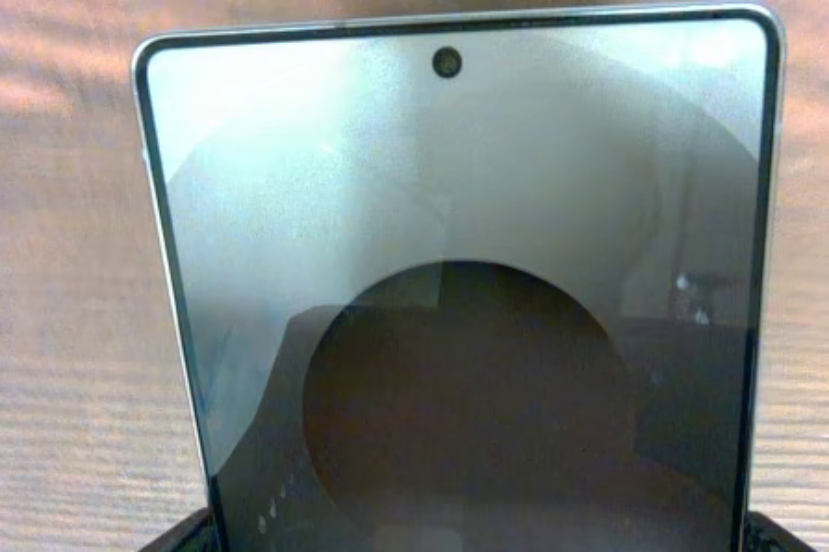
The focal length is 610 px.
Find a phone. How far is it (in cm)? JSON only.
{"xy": [462, 188], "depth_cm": 7.7}
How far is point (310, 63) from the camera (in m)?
0.074
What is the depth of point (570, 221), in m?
0.078
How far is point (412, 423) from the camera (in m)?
0.087
